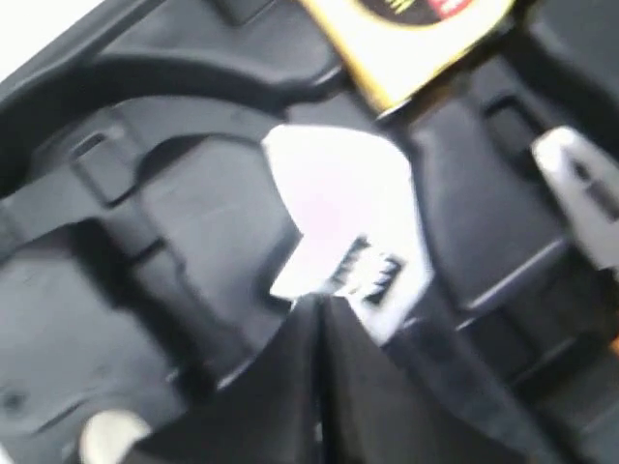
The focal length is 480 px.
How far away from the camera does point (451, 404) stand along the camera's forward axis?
12.4 centimetres

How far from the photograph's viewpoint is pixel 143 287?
0.132 meters

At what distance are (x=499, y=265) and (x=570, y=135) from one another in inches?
1.51

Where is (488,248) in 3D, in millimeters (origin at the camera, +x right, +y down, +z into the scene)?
(46, 9, 123)

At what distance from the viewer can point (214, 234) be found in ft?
0.423

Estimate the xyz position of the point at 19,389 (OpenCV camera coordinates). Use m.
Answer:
(-0.075, 0.046, 0.126)

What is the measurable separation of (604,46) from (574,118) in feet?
0.060

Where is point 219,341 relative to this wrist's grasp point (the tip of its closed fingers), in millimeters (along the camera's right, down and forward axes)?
(-26, 1, 10)

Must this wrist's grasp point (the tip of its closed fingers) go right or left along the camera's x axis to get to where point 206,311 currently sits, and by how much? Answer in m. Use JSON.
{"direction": "left", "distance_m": 0.029}

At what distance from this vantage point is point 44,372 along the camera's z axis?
12.5 centimetres

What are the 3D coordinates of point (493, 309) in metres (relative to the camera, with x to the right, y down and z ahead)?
(0.048, 0.025, 0.126)

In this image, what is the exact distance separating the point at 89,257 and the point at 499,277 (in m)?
0.108

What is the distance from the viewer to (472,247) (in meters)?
0.123

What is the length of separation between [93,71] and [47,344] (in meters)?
0.074

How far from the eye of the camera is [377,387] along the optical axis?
0.076 metres

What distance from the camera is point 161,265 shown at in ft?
0.438

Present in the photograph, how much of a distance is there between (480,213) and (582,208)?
26 mm

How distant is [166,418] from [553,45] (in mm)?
134

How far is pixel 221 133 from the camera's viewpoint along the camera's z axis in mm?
133

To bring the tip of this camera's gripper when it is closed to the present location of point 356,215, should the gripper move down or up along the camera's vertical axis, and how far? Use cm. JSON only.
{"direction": "up", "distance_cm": 3.3}

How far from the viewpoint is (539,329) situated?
4.98 inches

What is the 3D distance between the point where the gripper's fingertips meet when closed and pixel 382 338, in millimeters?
18
